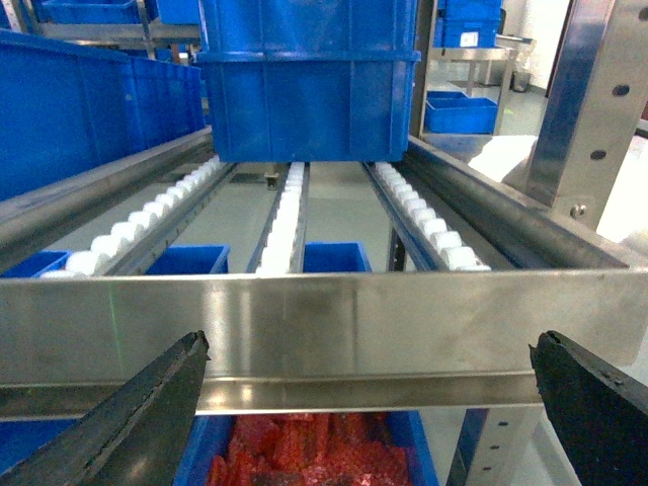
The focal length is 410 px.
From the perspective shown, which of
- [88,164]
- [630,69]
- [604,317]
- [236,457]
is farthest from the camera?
[236,457]

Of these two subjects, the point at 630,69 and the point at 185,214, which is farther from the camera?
the point at 185,214

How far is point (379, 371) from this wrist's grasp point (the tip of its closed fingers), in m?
0.156

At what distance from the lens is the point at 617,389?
0.255ft

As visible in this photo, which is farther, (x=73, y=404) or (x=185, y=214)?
(x=185, y=214)

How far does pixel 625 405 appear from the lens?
0.242 feet

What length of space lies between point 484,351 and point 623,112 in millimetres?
212

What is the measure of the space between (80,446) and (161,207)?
16.98 inches

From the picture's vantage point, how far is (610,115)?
30.3 cm

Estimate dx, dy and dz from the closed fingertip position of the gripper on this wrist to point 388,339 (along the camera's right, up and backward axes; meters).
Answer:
(0.025, -0.030, -0.142)

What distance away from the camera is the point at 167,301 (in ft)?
0.766

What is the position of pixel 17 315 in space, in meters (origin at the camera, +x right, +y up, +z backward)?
(-0.181, -0.036, -0.234)

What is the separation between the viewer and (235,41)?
608 millimetres

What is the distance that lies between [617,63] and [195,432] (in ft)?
2.215

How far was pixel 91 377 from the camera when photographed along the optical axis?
0.245 meters

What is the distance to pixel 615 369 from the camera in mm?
87

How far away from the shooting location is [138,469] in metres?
0.071

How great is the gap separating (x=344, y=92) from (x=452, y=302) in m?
0.488

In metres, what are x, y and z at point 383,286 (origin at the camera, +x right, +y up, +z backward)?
(0.030, -0.020, -0.235)

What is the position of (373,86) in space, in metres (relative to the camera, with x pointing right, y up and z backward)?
(0.066, 0.258, -0.630)

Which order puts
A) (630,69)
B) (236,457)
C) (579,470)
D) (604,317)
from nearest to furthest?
1. (579,470)
2. (604,317)
3. (630,69)
4. (236,457)

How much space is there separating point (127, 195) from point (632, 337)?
0.561m

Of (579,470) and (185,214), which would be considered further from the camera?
(185,214)

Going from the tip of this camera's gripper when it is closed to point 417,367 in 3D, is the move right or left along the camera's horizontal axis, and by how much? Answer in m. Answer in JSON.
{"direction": "right", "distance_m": 0.044}

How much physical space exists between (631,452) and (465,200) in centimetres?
45.2

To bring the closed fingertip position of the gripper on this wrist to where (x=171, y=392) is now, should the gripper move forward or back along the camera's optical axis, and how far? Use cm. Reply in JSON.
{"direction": "back", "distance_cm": 2.0}

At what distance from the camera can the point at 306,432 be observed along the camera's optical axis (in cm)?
71.6
